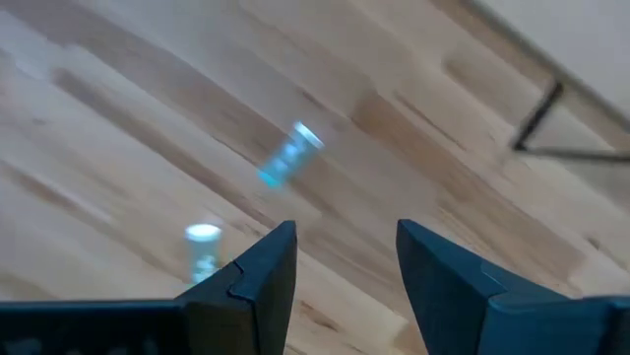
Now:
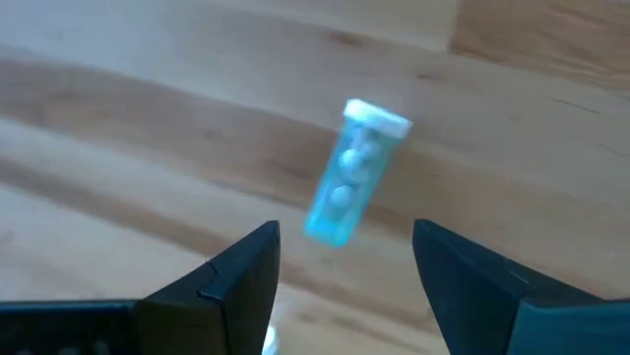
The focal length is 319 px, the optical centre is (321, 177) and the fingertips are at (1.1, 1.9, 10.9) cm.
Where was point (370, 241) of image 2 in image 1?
[290, 196]
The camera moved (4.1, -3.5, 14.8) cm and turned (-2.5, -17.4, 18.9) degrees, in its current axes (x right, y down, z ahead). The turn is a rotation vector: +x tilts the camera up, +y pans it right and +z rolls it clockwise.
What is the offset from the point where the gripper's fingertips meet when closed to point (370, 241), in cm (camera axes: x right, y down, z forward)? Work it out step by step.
Match in image 1: (290, 196)
Lens distortion: small
Without the rotation = (290, 196) rotated by (2.5, 17.4, -18.9) degrees = (392, 175)
Shift in y = 175 - 241 = -66 px
Pixels from centre = 175 - 177 = -2 px
Depth = (focal length * move down - pixels from centre * move ahead) / shift = (319 * (-3.5) - (-2) * 14.8) / (-66) = (-1116.5 - (-29.6)) / (-66) = -1086.9 / (-66) = 16.5 cm
Right of the camera = (x - centre x) * depth / focal length = (370 - 321) * 16.5 / 319 = 2.5 cm
Down from the camera = (y - centre y) * depth / focal length = (241 - 177) * 16.5 / 319 = 3.3 cm
From the fingertips = (right, down, depth) - fingertips = (2.5, 3.3, 16.5) - (1.1, 1.9, 10.9) = (1.4, 1.4, 5.6) cm
Between the fingers? no
